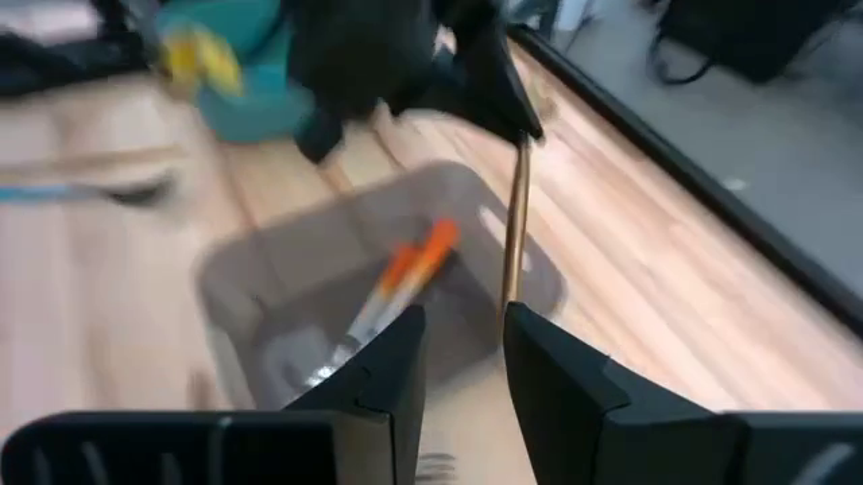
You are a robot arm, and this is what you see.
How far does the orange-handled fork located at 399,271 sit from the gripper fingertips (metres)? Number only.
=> 0.245
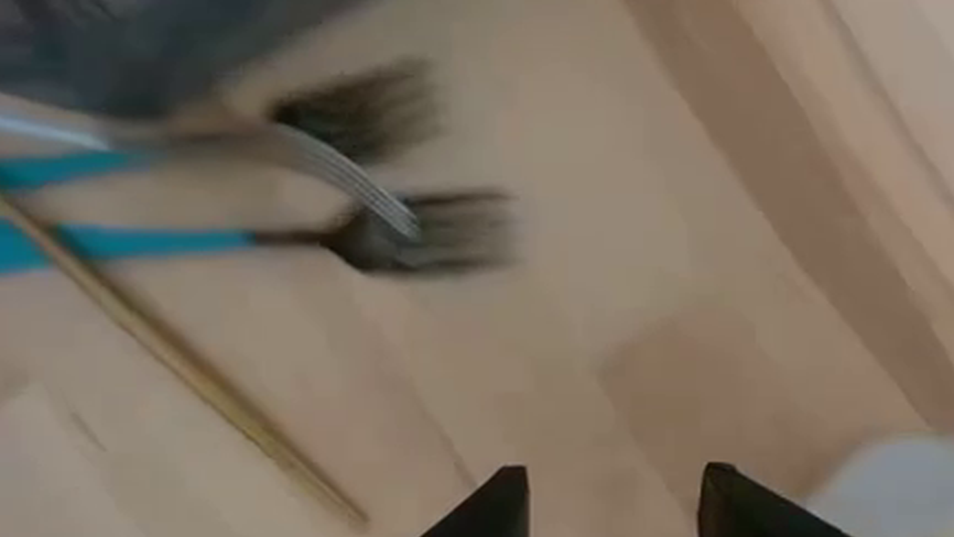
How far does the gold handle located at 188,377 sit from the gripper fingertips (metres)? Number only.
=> 0.153
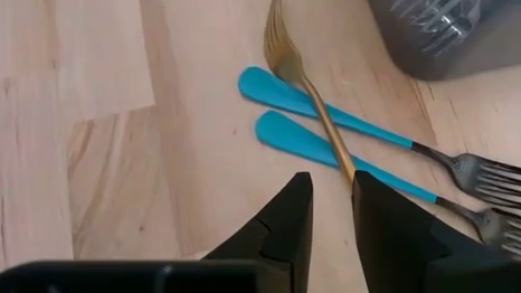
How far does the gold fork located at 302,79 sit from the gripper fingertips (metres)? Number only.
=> 0.101
